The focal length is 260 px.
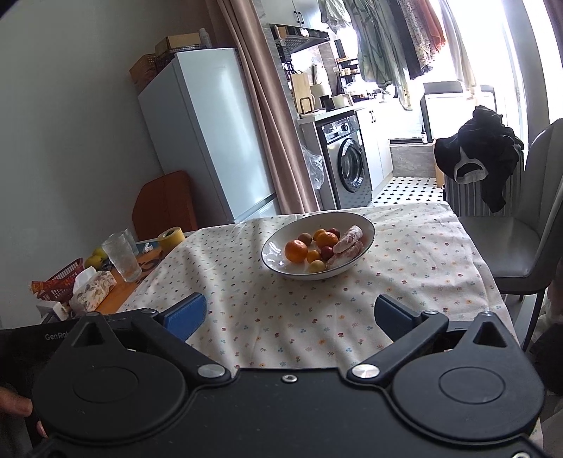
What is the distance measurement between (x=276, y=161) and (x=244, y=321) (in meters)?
1.119

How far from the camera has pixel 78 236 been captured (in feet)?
3.463

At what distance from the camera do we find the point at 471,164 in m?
0.929

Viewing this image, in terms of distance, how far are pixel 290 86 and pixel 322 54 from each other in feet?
4.358

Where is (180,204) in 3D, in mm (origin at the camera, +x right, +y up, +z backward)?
(-532, 133, -1206)

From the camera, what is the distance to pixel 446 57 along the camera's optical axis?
1.492m

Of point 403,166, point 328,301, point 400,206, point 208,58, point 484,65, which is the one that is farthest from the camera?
point 403,166

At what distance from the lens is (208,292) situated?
446 mm

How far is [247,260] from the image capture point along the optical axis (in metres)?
0.533

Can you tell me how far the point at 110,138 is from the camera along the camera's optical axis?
3.738ft

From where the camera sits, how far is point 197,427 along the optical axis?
0.038 meters

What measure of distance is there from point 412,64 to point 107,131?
208.2 cm

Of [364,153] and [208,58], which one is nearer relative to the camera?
[208,58]

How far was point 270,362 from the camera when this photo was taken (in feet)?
0.950

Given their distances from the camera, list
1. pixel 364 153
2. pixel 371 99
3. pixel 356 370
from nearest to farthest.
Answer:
pixel 356 370 < pixel 364 153 < pixel 371 99

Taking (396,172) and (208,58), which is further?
(396,172)

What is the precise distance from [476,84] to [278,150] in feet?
4.949

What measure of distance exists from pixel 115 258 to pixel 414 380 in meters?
0.704

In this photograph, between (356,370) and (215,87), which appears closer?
(356,370)

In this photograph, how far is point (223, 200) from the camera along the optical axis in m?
1.189

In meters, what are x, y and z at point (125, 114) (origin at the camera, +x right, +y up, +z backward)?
(-0.933, 0.670, -1.178)

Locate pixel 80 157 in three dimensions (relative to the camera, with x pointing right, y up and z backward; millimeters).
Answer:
(-1103, 394, -1016)

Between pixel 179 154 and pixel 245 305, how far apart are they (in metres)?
1.085
